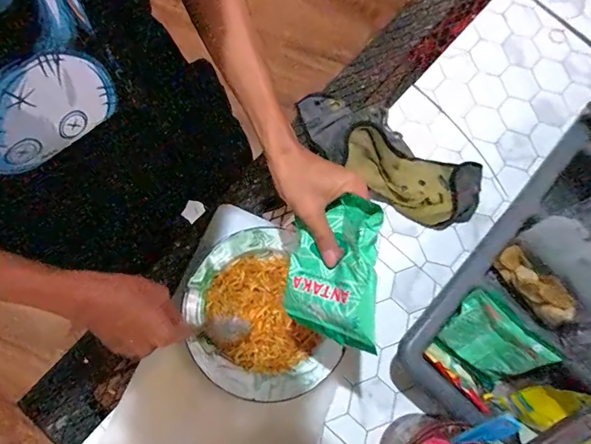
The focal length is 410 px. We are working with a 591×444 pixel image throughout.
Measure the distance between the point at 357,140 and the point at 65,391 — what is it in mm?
518

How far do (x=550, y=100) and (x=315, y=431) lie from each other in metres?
0.629

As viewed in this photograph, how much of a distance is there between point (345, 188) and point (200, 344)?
0.276 m

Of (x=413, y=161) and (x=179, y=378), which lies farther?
(x=413, y=161)

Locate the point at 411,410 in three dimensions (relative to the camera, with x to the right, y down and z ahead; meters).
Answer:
(0.153, 0.250, 0.556)

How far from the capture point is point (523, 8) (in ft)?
2.387

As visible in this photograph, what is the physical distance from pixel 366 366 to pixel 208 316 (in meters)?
0.223

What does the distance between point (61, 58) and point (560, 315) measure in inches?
24.71

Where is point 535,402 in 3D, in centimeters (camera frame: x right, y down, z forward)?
(28.8, 21.8, 51.3)

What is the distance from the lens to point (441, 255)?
2.000ft

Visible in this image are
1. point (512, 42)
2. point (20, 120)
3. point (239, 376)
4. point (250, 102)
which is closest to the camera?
point (20, 120)

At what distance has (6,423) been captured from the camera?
3.950 feet

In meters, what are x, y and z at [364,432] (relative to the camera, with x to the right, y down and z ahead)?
(0.090, 0.277, 0.546)

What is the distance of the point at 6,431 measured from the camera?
1189mm

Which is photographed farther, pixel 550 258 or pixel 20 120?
pixel 550 258

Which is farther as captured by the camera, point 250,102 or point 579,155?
point 579,155

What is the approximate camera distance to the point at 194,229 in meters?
0.586

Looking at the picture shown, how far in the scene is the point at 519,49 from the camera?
2.313 feet

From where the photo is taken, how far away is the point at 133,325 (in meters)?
0.395

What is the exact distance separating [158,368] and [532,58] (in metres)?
0.762

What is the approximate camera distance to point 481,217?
631 mm

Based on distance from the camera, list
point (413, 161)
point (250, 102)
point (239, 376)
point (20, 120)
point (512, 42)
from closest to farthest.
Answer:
1. point (20, 120)
2. point (250, 102)
3. point (239, 376)
4. point (413, 161)
5. point (512, 42)

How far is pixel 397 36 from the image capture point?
2.320 feet
